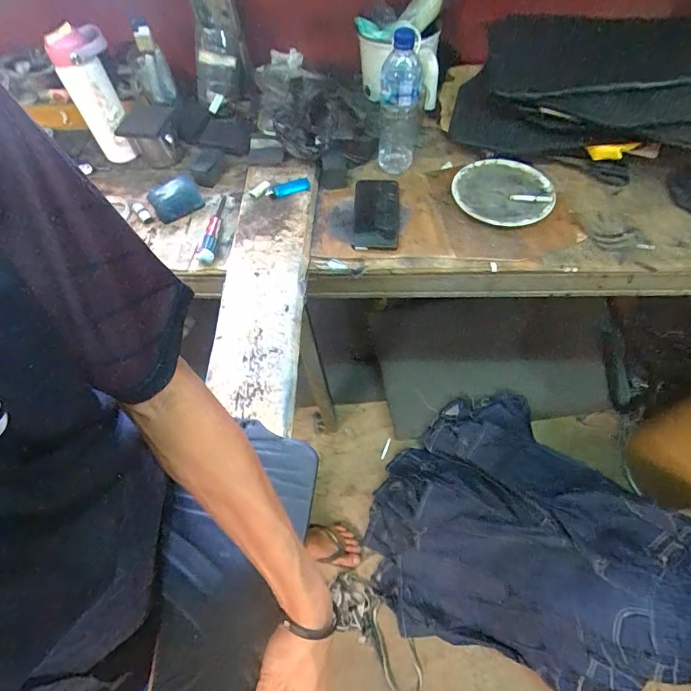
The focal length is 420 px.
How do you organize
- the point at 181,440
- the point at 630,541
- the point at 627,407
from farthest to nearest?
the point at 627,407, the point at 630,541, the point at 181,440

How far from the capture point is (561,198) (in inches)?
28.55

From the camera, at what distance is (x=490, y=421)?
49.37 inches

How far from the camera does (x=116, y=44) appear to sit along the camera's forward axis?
83.7 cm

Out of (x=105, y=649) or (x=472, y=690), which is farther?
(x=472, y=690)

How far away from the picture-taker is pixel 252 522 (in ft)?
1.230

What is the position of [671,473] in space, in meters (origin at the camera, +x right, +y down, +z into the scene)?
(0.897, 0.353, 1.148)

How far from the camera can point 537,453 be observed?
3.785ft

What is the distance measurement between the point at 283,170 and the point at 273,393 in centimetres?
44.9

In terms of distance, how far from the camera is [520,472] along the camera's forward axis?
1129 mm

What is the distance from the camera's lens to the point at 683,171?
2.529 feet

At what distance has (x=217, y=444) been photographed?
36.2cm

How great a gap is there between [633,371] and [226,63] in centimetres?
144.7

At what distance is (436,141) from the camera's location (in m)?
0.844

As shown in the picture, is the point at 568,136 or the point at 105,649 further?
the point at 568,136

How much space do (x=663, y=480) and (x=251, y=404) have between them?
1221 mm

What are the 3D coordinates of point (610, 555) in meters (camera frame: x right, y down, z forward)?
(0.574, 0.454, 0.901)

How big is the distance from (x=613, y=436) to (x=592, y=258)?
0.888 meters

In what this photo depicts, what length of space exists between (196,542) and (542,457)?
0.982 m

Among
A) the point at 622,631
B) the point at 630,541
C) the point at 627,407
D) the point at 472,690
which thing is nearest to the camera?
the point at 622,631

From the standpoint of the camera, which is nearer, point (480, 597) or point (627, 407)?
point (480, 597)

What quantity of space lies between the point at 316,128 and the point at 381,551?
3.558 ft

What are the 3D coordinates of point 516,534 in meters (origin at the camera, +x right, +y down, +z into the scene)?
(0.423, 0.467, 1.030)
